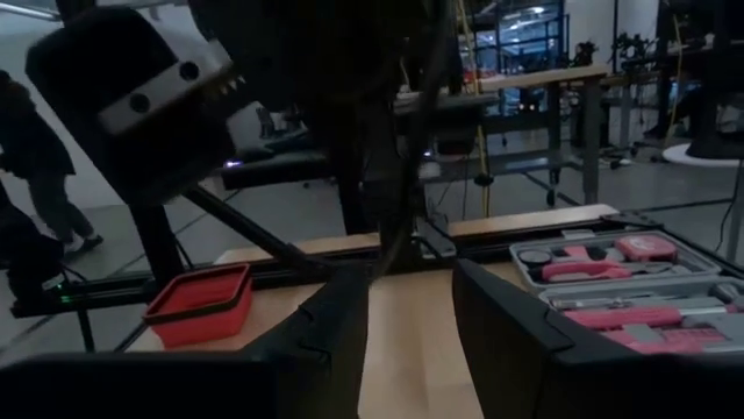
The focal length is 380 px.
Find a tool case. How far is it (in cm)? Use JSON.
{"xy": [616, 257], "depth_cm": 46.9}
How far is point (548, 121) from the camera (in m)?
2.762
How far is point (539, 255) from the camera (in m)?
0.503
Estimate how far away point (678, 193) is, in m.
2.634
